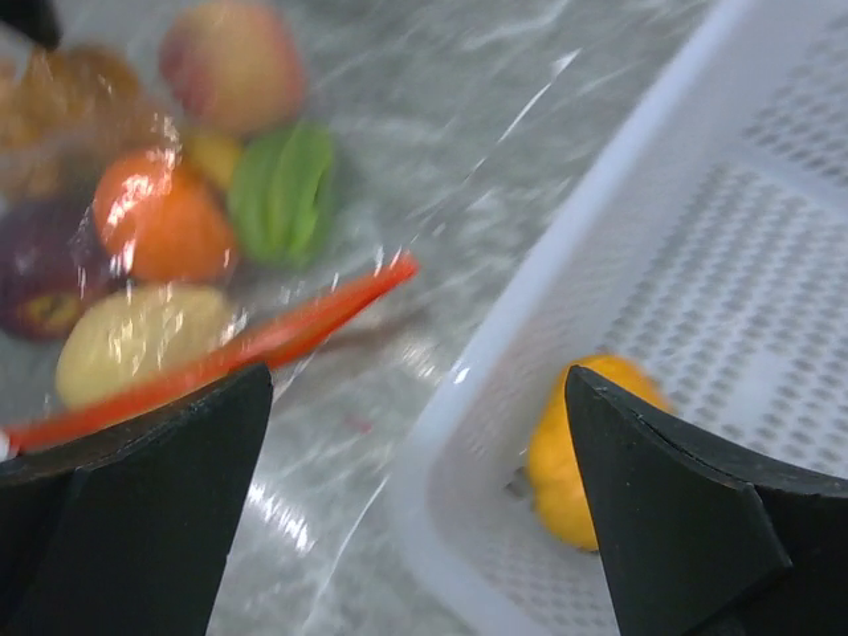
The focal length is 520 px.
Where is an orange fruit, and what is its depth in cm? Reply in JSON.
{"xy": [160, 221], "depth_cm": 27.7}
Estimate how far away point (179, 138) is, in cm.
30.1
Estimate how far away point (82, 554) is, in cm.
7.2
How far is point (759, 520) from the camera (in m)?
0.061
